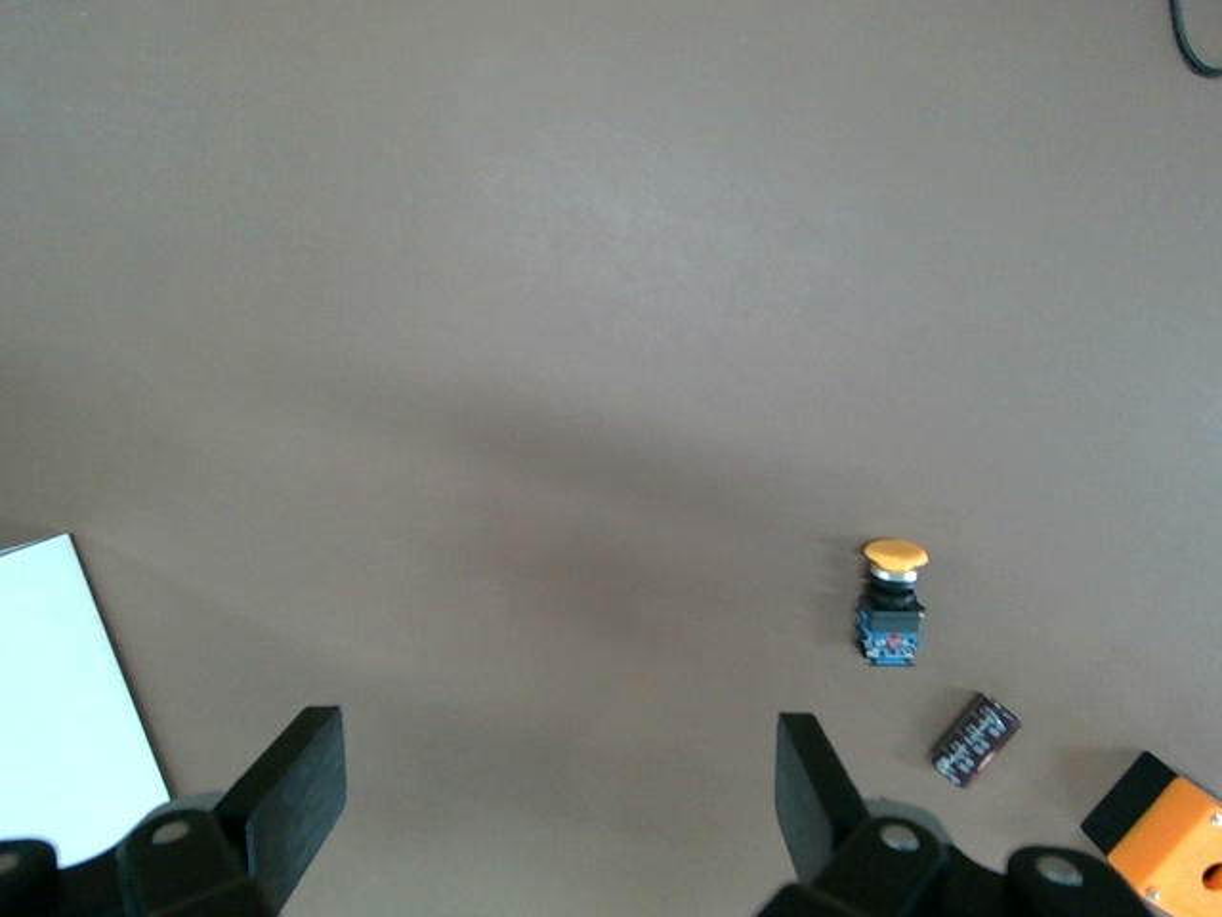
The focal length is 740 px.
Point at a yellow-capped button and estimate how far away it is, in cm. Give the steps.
Position in the image: (892, 554)
Opposite edges: (865, 552), (927, 561)
Size in pixels = √((927 − 865)² + (561 − 552)²) = 63 px
Actual size ≈ 3.9 cm
Distance from the camera = focal length × actual size ÷ size in pixels = 740 × 3.9 ÷ 63 = 45.8 cm
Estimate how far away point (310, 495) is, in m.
0.504
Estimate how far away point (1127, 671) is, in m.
0.520
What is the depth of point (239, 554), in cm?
51.3
